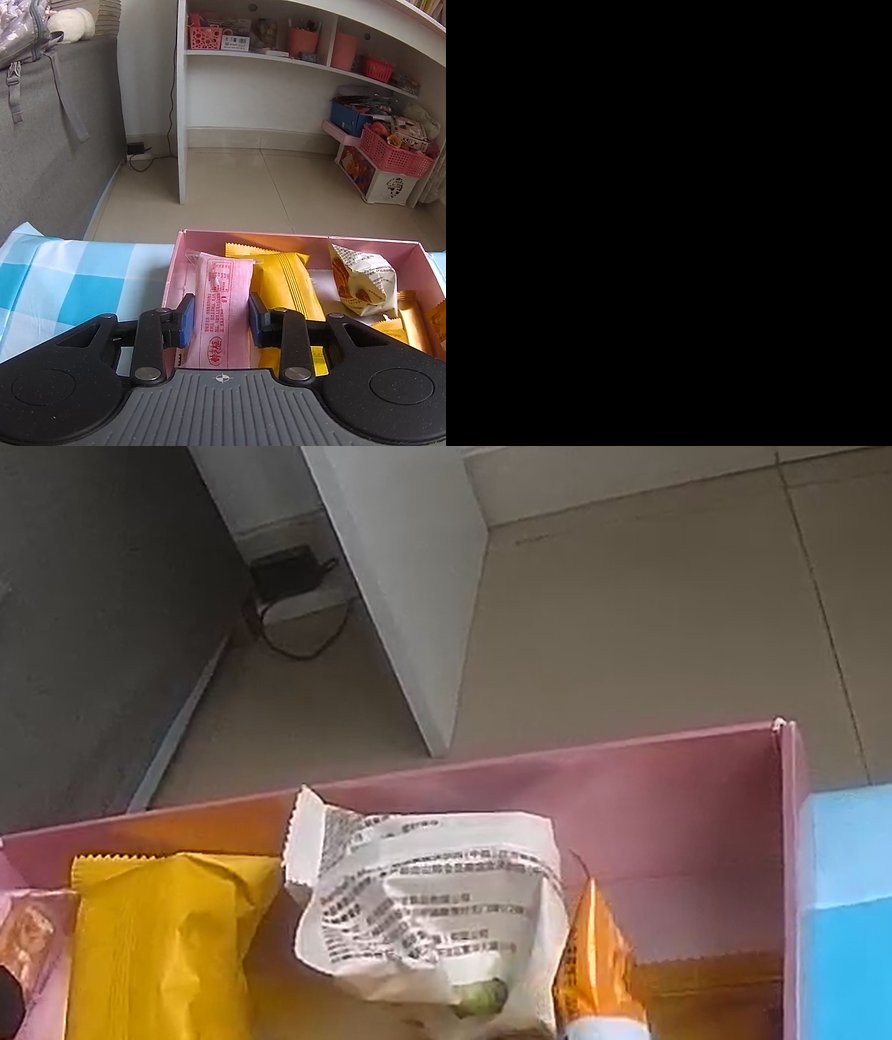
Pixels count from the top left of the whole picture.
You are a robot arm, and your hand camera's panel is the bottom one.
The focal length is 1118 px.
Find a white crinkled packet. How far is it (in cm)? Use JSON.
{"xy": [435, 919], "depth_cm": 23.7}
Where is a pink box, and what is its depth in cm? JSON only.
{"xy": [690, 769], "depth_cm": 26.2}
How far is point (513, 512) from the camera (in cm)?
117.5
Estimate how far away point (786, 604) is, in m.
0.95
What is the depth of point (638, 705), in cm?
89.9
